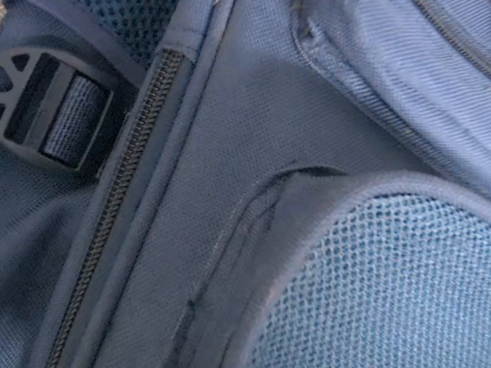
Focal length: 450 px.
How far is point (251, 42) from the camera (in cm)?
11.6
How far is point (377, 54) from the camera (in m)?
0.123
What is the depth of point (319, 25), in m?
0.123
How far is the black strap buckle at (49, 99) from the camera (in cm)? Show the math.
Real span ≈ 3.1 cm
Edges: (25, 159), (69, 52)
Span in pixels = √((69 − 25)² + (159 − 52)²) = 116 px
Distance = focal length × real span / span in pixels = 450 × 3.1 / 116 = 12.0 cm
